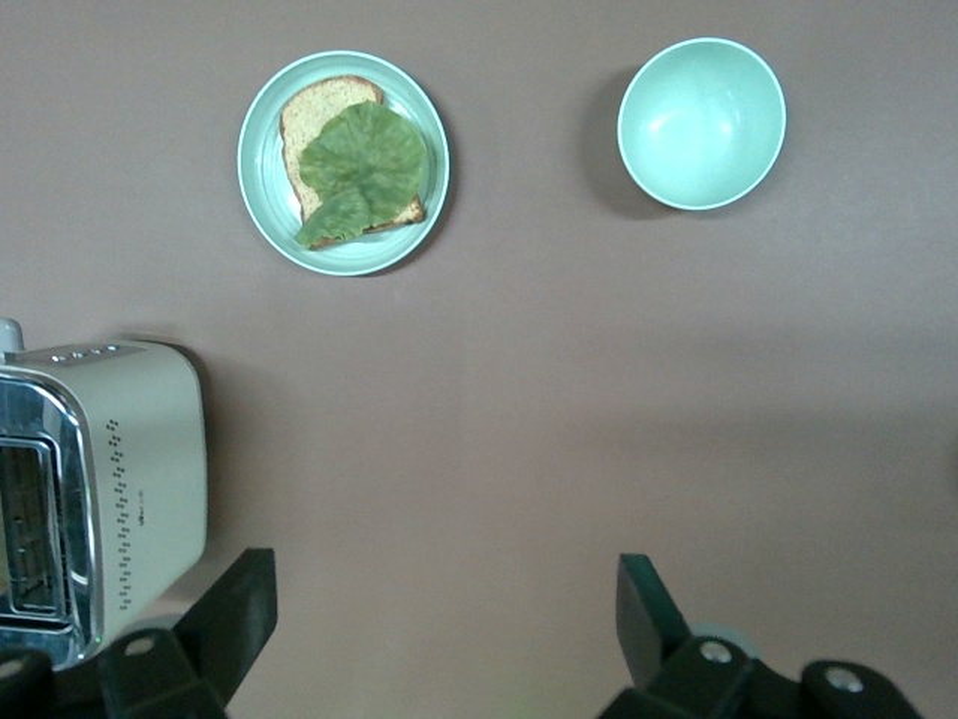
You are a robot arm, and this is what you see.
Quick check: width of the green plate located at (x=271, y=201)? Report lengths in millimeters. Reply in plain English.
200 millimetres wide.
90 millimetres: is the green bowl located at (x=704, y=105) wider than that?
Yes
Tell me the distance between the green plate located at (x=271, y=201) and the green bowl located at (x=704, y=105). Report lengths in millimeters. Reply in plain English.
My estimate is 408 millimetres.
